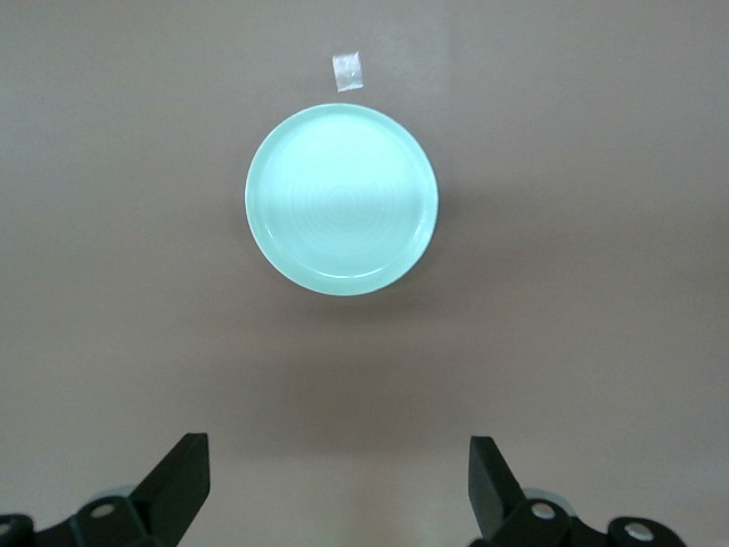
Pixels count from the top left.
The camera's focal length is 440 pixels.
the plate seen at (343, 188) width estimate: 7.3 in
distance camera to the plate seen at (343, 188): 16.9 in
